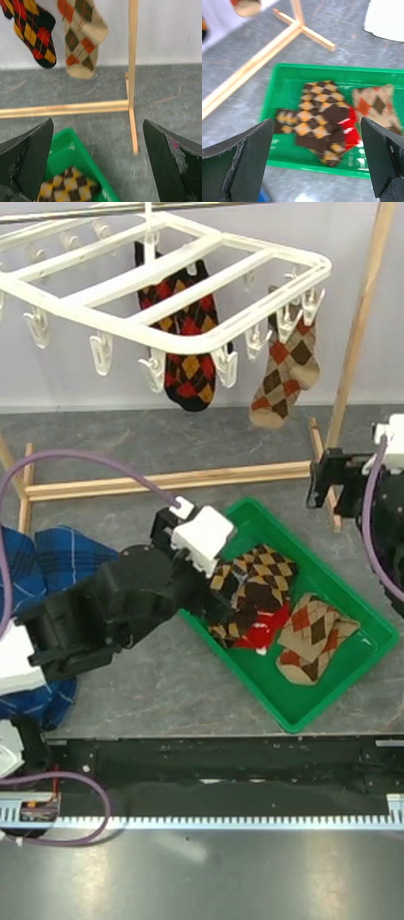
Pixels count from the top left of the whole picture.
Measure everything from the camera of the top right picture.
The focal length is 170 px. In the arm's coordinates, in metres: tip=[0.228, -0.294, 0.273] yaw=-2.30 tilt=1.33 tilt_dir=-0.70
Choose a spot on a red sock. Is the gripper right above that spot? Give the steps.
Red sock: pixel (351, 126)
Where the gripper would land: (329, 155)
Gap right in the picture ≈ 0.053 m
Gap up in the picture ≈ 0.065 m
Picture right, in the arm's axes = (cos(yaw), sin(yaw)) = (cos(-2.30), sin(-2.30)) = (-0.666, -0.746)
Picture up, in the arm's axes = (-sin(yaw), cos(yaw)) = (0.746, -0.666)
Move = gap right × picture right + gap up × picture up = 0.053 × (-0.666, -0.746) + 0.065 × (0.746, -0.666) = (0.013, -0.083) m
Goal = tip + move = (0.228, -0.294) + (0.013, -0.083) = (0.241, -0.377) m
Length of the move = √(0.013² + (-0.083)²) = 0.084 m
Lined up (within 0.02 m)? 0.084 ≥ 0.02, so no
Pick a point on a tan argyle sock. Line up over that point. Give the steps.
Tan argyle sock: pixel (377, 105)
Where the gripper would land: (329, 155)
Gap right in the picture ≈ 0.116 m
Gap up in the picture ≈ 0.113 m
Picture right, in the arm's axes = (cos(yaw), sin(yaw)) = (cos(-2.30), sin(-2.30)) = (-0.666, -0.746)
Picture up, in the arm's axes = (-sin(yaw), cos(yaw)) = (0.746, -0.666)
Move = gap right × picture right + gap up × picture up = 0.116 × (-0.666, -0.746) + 0.113 × (0.746, -0.666) = (0.007, -0.162) m
Goal = tip + move = (0.228, -0.294) + (0.007, -0.162) = (0.235, -0.456) m
Length of the move = √(0.007² + (-0.162)²) = 0.162 m
Lined up before moving (within 0.02 m)? 0.162 ≥ 0.02, so no
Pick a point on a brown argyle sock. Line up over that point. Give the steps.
Brown argyle sock: pixel (318, 122)
Where the gripper would land: (329, 155)
Gap right in the picture ≈ -0.018 m
Gap up in the picture ≈ 0.064 m
Picture right, in the arm's axes = (cos(yaw), sin(yaw)) = (cos(-2.30), sin(-2.30)) = (-0.666, -0.746)
Picture up, in the arm's axes = (-sin(yaw), cos(yaw)) = (0.746, -0.666)
Move = gap right × picture right + gap up × picture up = -0.018 × (-0.666, -0.746) + 0.064 × (0.746, -0.666) = (0.060, -0.029) m
Goal = tip + move = (0.228, -0.294) + (0.060, -0.029) = (0.288, -0.323) m
Length of the move = √(0.060² + (-0.029)²) = 0.067 m
Lined up before moving (within 0.02 m)? 0.067 ≥ 0.02, so no
